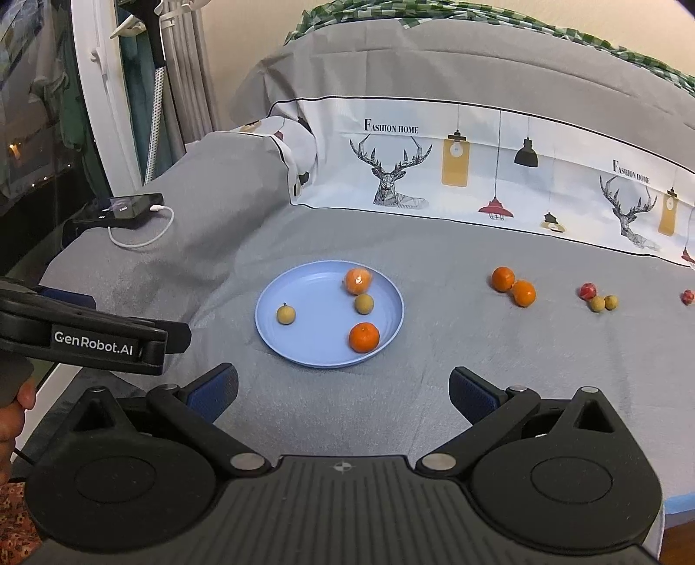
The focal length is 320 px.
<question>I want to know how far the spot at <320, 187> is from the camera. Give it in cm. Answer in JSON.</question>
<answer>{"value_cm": 75.2}</answer>
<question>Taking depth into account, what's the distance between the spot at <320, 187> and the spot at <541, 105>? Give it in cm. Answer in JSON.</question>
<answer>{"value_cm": 56.4}</answer>
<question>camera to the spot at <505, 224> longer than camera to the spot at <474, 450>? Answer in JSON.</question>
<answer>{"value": true}</answer>
